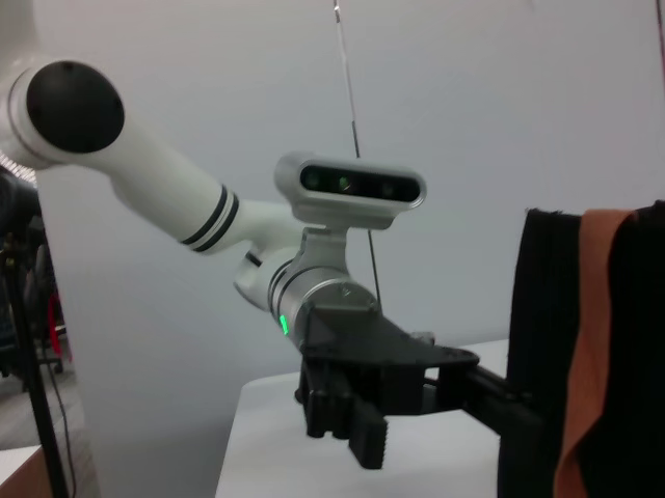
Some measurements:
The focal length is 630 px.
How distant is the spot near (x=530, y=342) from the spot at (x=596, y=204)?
25.5 inches
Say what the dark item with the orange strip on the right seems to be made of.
It seems to be made of fabric.
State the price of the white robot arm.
I can't tell the robot arm's price from the photo.
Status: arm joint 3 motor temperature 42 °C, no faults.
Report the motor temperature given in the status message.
42 °C
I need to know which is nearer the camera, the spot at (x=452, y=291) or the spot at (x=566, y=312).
the spot at (x=566, y=312)
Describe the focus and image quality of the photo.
The photo is somewhat soft and grainy, with little fine detail in the dark areas.
